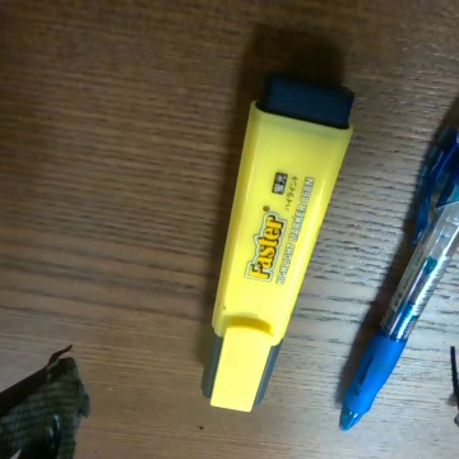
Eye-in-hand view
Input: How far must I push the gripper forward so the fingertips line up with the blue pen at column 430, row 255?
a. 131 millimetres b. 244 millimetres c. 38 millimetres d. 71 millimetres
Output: c. 38 millimetres
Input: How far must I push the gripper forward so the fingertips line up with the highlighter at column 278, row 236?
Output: 33 millimetres.
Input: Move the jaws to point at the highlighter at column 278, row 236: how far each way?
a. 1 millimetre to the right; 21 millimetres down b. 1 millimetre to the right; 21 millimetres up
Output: b. 1 millimetre to the right; 21 millimetres up
